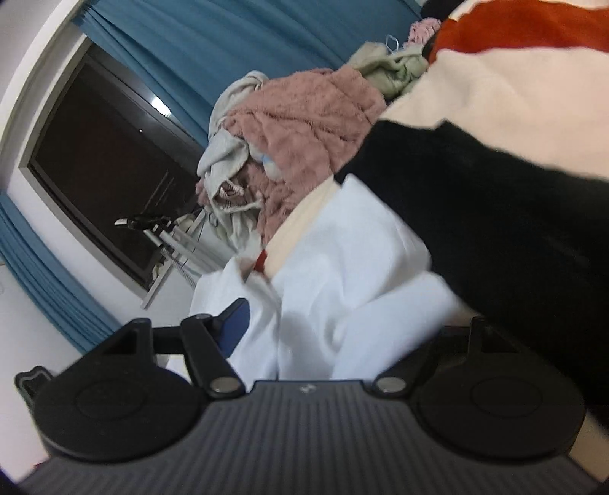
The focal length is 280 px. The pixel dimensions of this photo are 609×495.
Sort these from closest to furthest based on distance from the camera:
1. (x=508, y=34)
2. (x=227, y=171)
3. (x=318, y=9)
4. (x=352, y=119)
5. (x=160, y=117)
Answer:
(x=508, y=34), (x=352, y=119), (x=227, y=171), (x=318, y=9), (x=160, y=117)

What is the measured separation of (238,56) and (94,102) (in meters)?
1.054

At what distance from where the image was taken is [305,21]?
1146mm

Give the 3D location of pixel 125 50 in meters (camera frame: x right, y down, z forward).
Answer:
(-1.039, -1.051, 1.072)

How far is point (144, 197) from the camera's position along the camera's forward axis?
1522 millimetres

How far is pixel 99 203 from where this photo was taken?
146.9cm

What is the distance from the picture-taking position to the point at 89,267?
4.844 ft

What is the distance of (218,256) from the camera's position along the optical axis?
1290 millimetres

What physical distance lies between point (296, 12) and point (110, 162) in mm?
1408

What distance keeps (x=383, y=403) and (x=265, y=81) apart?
106.5 centimetres

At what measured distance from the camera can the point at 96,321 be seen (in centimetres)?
145.1

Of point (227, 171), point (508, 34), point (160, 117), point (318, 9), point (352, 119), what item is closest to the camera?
point (508, 34)

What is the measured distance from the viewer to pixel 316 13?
1.136m

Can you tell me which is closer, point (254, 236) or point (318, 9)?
point (254, 236)

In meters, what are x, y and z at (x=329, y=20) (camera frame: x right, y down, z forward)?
(0.103, -1.129, 1.158)

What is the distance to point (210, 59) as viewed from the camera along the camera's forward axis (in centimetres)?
115.2

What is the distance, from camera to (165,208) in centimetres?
156.0

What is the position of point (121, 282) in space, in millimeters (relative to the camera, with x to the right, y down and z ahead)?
(-1228, 299, 1533)

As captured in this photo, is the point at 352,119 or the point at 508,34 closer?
the point at 508,34

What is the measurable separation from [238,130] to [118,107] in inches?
46.36

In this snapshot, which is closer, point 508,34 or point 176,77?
point 508,34

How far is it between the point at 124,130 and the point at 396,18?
68.82 inches

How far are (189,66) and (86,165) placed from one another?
98.1cm
